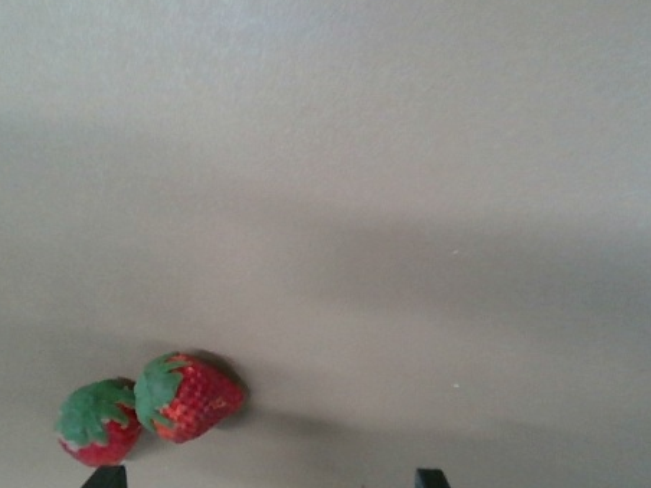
How wide does the strawberry at (183, 395) measure (m)?
Best guess: 0.033 meters.
For this image, determine the depth of the strawberry at (183, 395). Report lengths in m.
0.196 meters, roughly.
